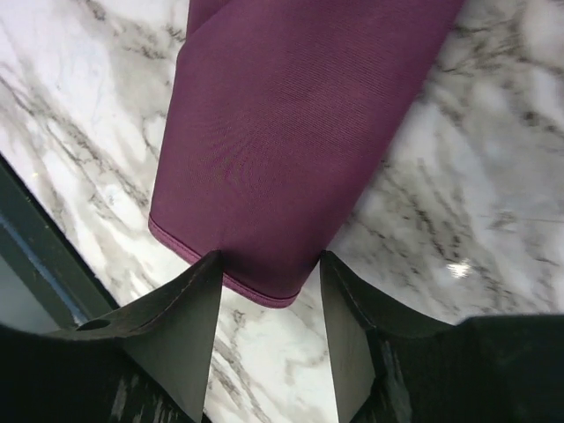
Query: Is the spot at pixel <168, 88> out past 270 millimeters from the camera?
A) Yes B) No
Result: B)
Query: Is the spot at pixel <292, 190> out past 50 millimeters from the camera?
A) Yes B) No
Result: A)
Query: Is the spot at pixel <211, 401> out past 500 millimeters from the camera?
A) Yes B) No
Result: B)
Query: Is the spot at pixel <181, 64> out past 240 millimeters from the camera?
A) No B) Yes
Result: A)
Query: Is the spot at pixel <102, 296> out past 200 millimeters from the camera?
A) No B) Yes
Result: B)
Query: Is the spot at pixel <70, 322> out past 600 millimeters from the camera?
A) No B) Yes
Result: A)
